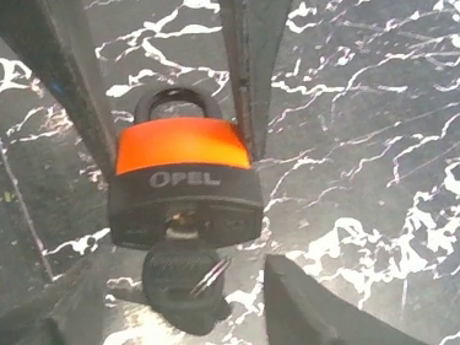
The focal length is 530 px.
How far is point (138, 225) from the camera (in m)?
0.155
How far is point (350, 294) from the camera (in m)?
0.369
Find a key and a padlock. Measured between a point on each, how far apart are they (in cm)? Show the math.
Key: pixel (182, 270), depth ~ 14.5 cm
Padlock: pixel (185, 182), depth ~ 15.5 cm
Difference across the image ~ 2.4 cm
Depth difference = 15.5 - 14.5 = 1.0 cm
Straight-line distance = sqrt(difference across the image**2 + depth difference**2) = sqrt(2.4**2 + 1.0**2) = 2.6 cm
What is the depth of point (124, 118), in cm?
37.6
